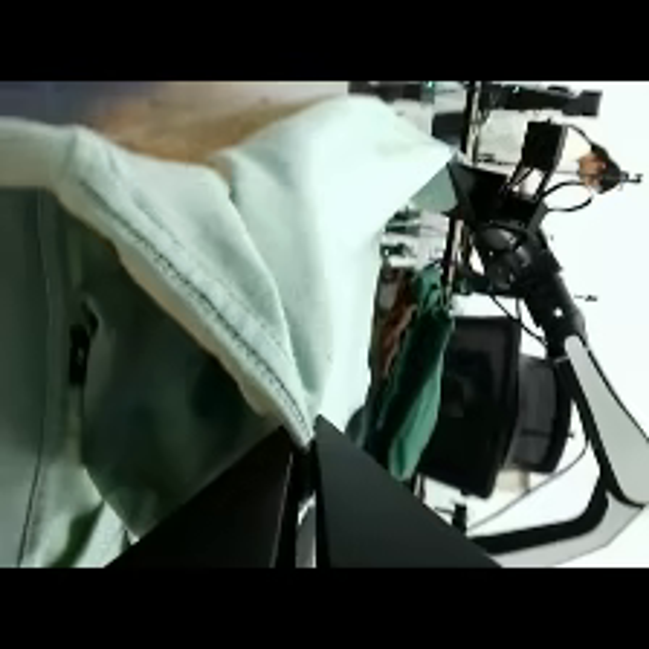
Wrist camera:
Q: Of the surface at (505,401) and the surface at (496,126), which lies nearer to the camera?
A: the surface at (505,401)
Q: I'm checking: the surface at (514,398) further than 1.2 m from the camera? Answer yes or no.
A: yes
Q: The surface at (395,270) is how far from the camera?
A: around 1.01 m
